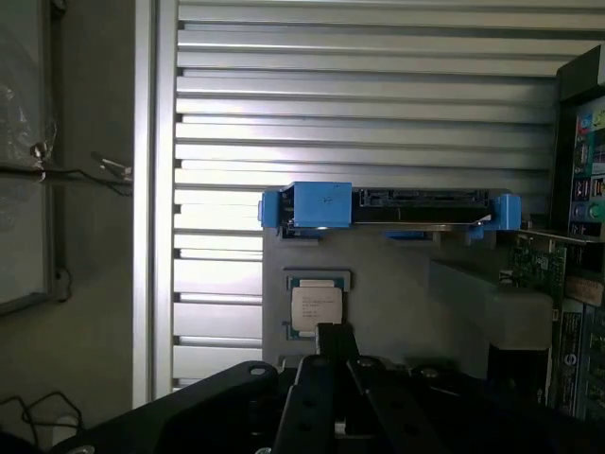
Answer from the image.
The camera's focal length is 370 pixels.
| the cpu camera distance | 310 millimeters |
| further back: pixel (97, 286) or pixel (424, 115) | Pixel (97, 286) |
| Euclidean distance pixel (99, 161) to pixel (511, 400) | 1252 millimeters |
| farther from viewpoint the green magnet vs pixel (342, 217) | Not in view |
